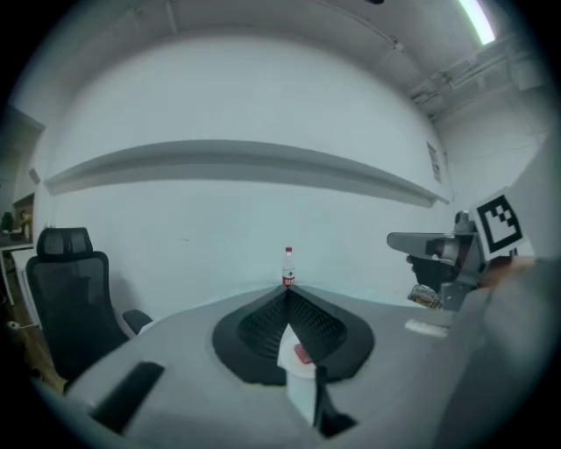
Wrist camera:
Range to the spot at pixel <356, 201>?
Somewhere near 0.921 m.
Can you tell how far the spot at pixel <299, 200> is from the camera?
Depth: 0.817 m.
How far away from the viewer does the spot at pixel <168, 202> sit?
Depth: 0.640 m.
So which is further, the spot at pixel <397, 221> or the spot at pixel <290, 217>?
My answer is the spot at pixel <397, 221>.
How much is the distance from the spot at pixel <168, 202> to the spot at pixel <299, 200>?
Roughly 0.800 m in a straight line.
